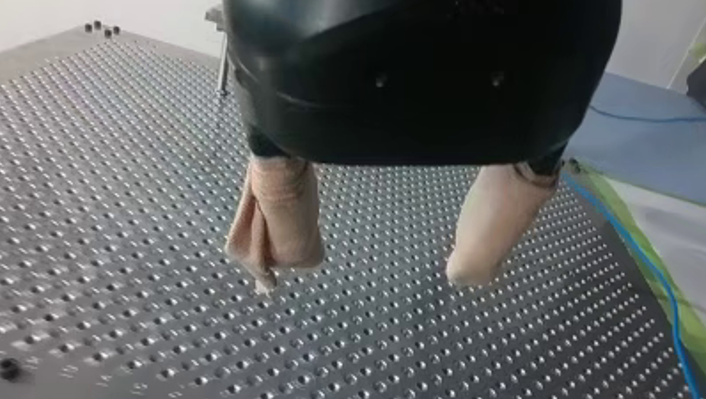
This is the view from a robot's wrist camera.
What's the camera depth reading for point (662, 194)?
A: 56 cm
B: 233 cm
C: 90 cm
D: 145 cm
C
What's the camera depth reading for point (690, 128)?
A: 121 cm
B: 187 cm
A
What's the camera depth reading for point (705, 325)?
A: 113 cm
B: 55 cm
B
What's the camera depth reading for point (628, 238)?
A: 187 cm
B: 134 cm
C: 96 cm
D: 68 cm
D
